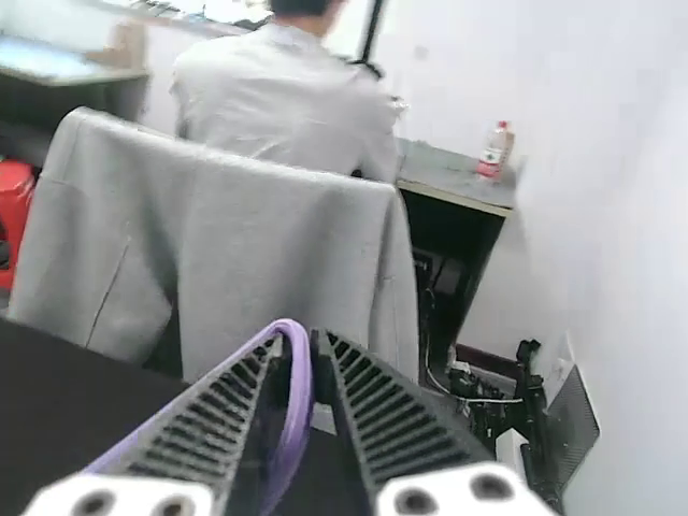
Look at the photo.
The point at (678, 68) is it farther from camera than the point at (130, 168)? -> yes
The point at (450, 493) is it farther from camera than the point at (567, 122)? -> no
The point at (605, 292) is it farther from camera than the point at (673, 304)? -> yes
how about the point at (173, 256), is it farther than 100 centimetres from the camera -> no
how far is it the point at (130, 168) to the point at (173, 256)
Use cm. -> 14.0
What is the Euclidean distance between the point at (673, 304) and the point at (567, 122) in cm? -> 75.2
